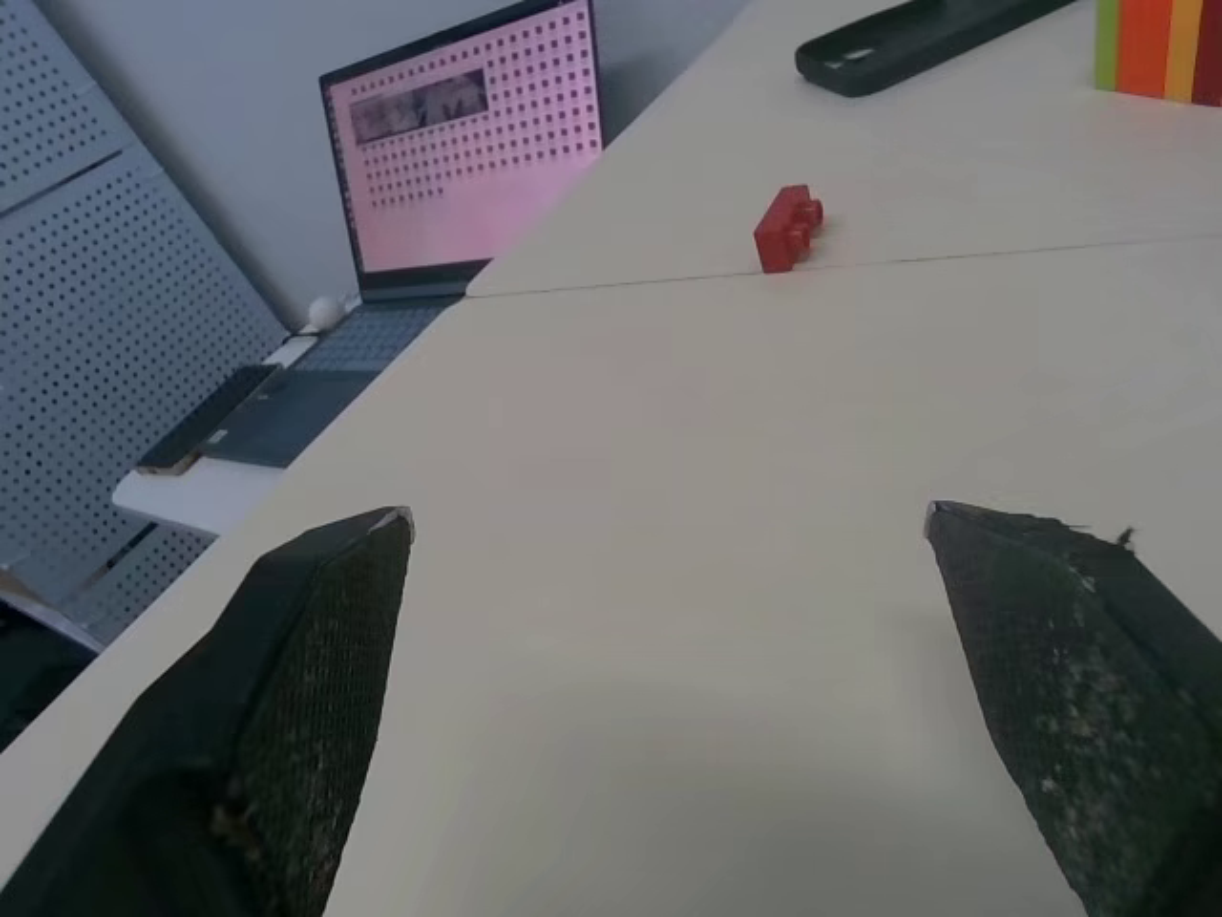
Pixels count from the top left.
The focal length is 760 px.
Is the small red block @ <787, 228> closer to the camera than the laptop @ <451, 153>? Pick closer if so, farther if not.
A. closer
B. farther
A
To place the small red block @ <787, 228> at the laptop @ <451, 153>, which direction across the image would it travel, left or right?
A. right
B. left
B
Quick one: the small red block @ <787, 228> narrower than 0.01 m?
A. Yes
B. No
B
